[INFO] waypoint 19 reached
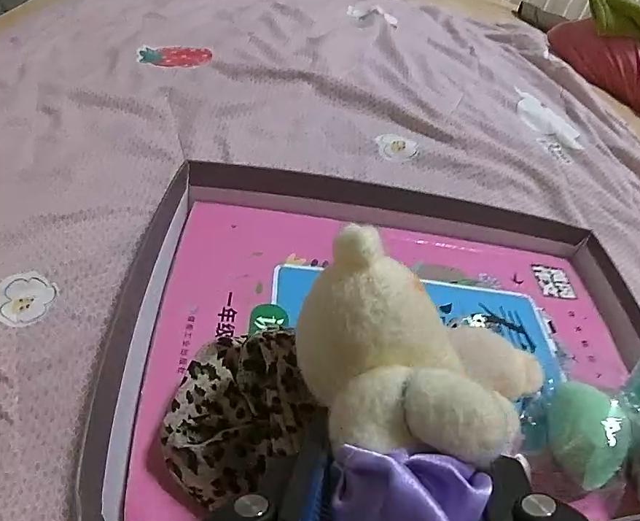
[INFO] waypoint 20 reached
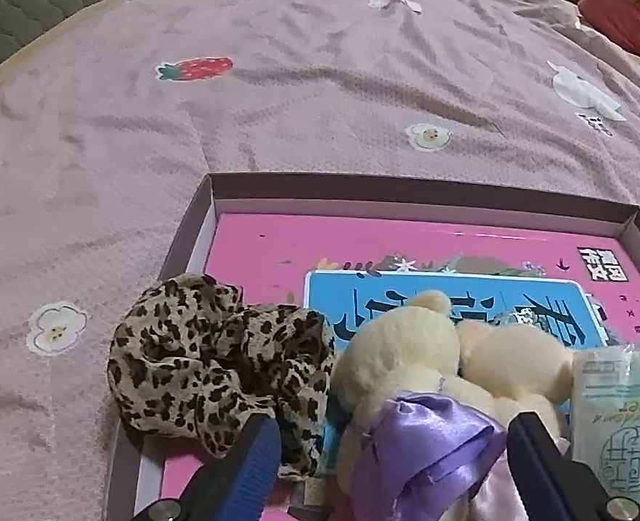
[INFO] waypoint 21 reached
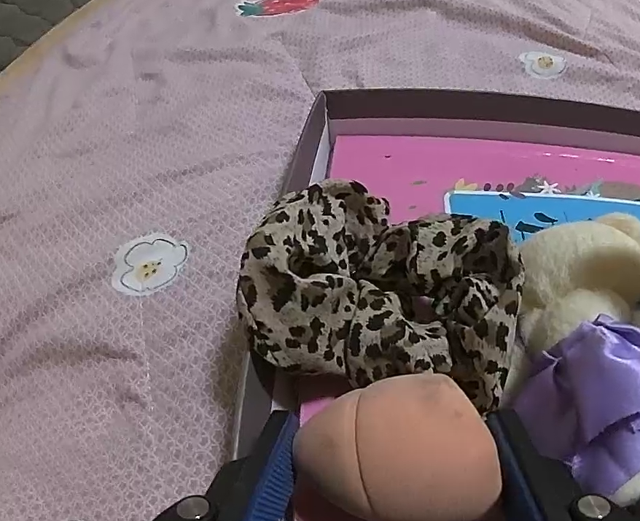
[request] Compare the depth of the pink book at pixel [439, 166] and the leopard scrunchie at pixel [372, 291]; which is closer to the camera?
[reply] the leopard scrunchie
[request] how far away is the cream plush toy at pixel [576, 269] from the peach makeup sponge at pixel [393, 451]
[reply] 0.087 m
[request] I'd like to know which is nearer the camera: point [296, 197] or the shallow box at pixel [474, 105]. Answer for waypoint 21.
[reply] point [296, 197]
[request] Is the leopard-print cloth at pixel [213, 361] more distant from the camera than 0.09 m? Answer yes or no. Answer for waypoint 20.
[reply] yes
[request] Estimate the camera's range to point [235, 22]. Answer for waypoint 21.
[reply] 0.364 m
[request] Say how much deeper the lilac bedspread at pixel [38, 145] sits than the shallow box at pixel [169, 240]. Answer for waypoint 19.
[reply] 0.039 m
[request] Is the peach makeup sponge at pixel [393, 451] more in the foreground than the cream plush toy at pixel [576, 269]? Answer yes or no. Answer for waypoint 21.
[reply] yes
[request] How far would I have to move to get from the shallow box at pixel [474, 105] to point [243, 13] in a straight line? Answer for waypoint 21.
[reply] 0.261 m
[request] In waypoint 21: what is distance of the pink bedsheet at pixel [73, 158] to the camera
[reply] 0.259 m
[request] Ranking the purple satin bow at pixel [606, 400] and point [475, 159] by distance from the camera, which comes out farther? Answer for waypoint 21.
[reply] point [475, 159]
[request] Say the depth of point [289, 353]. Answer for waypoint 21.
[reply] 0.126 m
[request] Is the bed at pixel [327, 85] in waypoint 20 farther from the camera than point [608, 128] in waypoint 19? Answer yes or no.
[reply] no
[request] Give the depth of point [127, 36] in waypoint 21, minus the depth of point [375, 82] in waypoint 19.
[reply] -0.072 m
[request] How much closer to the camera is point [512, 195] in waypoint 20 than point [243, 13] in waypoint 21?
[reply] 0.098 m
